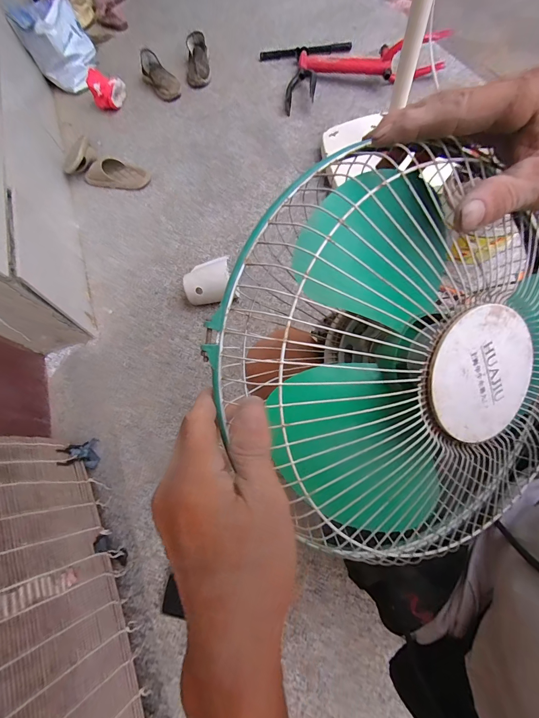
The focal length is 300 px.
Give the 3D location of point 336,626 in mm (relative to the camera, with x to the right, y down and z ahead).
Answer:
(125, 501, 568)

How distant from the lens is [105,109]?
3.833 ft

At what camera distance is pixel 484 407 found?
202 mm

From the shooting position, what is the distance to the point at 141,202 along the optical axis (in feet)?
3.34

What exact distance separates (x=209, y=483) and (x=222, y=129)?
52.71 inches

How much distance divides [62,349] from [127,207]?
522 millimetres

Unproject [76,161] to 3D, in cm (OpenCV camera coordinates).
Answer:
(-66.0, -67.8, 103.7)

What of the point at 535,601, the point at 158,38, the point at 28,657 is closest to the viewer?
the point at 535,601

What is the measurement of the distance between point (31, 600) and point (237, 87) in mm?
1621

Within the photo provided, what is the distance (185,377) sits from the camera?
0.79m

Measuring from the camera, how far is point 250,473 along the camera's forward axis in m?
0.16

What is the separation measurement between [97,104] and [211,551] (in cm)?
159.8

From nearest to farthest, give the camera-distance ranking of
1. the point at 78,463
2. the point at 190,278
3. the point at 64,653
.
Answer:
the point at 64,653 < the point at 78,463 < the point at 190,278

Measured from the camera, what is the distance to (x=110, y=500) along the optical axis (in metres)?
0.69

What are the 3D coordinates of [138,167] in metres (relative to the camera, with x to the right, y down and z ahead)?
(-0.464, -0.676, 1.070)

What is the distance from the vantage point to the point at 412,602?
0.31 m

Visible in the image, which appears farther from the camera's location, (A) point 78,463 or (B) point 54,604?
(A) point 78,463

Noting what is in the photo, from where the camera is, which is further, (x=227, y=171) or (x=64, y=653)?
(x=227, y=171)

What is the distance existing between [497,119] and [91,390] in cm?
89.0

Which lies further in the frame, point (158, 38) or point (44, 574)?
point (158, 38)

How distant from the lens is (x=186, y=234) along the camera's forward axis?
38.14 inches

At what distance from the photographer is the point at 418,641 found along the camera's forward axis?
1.049 ft

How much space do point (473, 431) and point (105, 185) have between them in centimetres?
127.3
